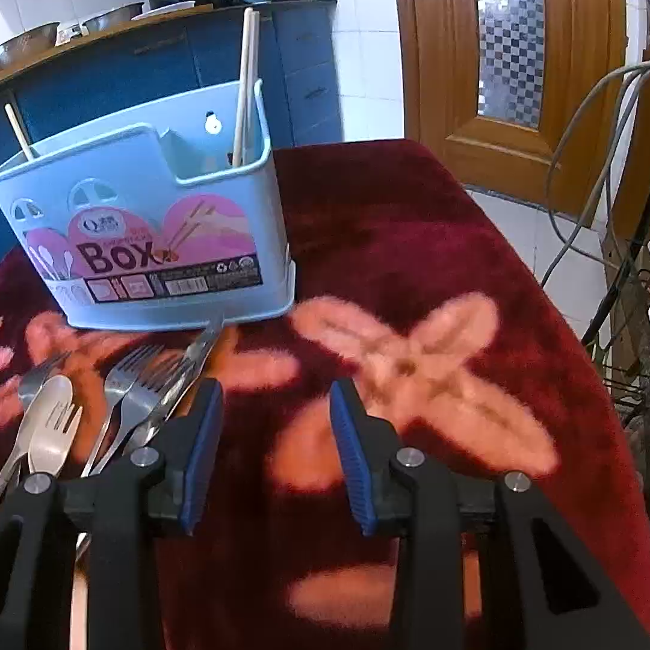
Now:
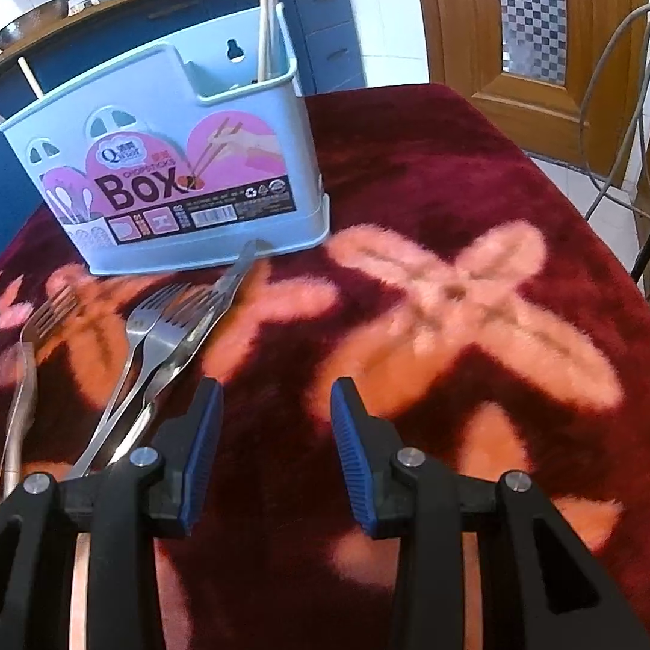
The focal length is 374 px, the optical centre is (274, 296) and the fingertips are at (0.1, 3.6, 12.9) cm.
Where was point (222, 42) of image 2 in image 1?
[201, 114]
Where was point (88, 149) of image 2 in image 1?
[71, 218]
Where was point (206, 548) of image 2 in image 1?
[188, 582]
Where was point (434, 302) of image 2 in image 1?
[386, 376]
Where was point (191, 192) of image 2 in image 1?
[165, 264]
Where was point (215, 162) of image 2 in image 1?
[190, 239]
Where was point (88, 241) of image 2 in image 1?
[68, 297]
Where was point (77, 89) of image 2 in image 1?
[62, 159]
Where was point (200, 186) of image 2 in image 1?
[174, 260]
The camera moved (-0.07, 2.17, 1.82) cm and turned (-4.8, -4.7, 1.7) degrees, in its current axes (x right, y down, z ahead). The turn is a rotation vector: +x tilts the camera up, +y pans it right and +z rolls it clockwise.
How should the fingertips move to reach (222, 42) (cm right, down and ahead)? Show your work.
Match in image 1: (201, 114)
Lens distortion: too large to triangulate
Depth ≈ 17.9 cm
Right of the camera ≈ -3.1 cm
Down from the camera ≈ -14.8 cm
From the fingertips = (right, down, depth) - fingertips = (-3.1, -14.8, 17.9) - (0.1, 3.6, 12.9) = (-3.2, -18.4, 5.0) cm
Between the fingers? no
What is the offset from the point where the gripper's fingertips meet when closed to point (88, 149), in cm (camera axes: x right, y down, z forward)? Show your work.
Match in image 1: (71, 218)
Lens distortion: too large to triangulate
Depth ≈ 17.5 cm
Right of the camera ≈ -10.2 cm
Down from the camera ≈ -8.1 cm
From the fingertips = (right, down, depth) - fingertips = (-10.2, -8.1, 17.5) - (0.1, 3.6, 12.9) = (-10.3, -11.7, 4.6) cm
Between the fingers? no
